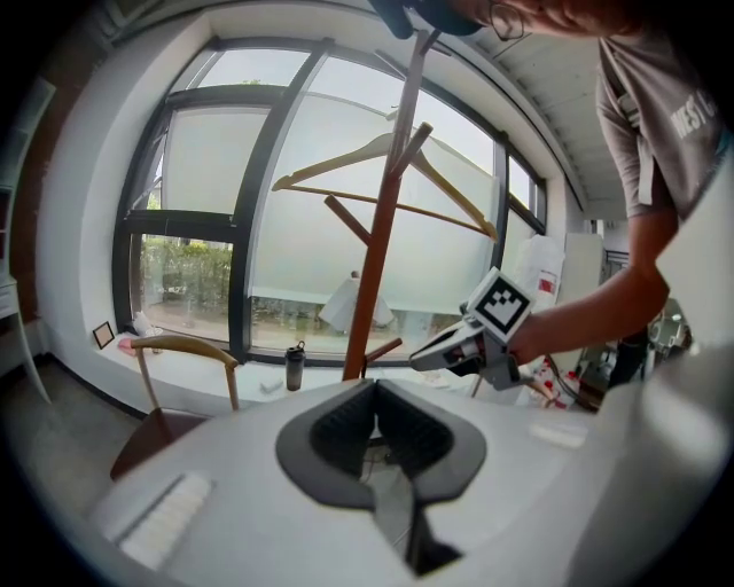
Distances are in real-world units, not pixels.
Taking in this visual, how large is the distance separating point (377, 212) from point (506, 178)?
1654 millimetres

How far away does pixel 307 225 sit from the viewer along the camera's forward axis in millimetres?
847

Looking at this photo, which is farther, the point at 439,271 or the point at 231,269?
the point at 439,271

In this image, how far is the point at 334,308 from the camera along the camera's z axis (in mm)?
314

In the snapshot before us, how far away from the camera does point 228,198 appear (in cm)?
67.2

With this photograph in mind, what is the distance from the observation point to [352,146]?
0.815m

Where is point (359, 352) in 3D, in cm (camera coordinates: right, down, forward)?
(-2.0, 10.4, 29.9)

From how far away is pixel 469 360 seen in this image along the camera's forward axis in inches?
9.80

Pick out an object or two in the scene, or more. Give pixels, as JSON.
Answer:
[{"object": "wooden hanger", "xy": [369, 149]}]

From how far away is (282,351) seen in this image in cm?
90.8

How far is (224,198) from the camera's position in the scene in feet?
2.185

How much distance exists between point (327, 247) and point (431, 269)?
2.253ft

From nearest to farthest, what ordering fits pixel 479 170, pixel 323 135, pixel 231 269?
pixel 231 269, pixel 323 135, pixel 479 170

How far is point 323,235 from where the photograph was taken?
2.893 feet

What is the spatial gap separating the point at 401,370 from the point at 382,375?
0.525ft

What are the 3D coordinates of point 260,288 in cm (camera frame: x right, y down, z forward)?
(-58.3, -3.1, 83.1)

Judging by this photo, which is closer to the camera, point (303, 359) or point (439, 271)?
point (303, 359)

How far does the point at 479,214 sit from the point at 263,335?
3.625 feet
